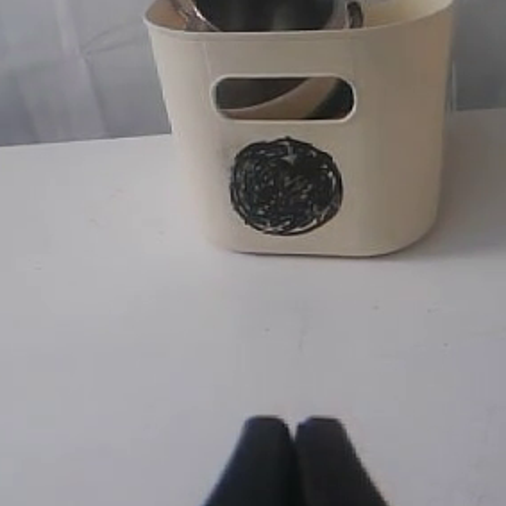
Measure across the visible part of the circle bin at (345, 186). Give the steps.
True size ~ 15.6 cm
Edge pixels: (163, 92), (444, 92)
Size in the image = 444 - 163 = 281 px
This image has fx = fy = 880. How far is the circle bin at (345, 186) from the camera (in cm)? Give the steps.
Distance from the camera = focal length * true size / size in the image = 880 * 15.6 / 281 = 48.9 cm
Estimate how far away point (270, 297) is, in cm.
49.8
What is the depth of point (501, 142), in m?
0.66
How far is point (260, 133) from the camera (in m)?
0.48
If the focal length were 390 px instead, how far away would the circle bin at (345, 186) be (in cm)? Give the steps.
Distance from the camera = focal length * true size / size in the image = 390 * 15.6 / 281 = 21.7 cm
